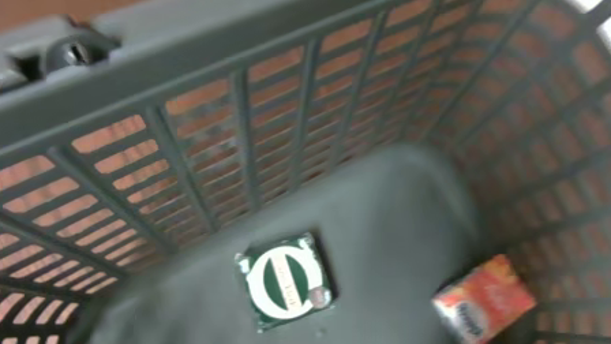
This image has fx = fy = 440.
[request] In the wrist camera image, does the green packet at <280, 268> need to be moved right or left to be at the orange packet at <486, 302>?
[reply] right
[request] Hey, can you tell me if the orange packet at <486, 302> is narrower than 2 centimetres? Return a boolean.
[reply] false
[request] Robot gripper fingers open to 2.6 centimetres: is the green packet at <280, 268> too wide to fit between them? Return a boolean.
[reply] true
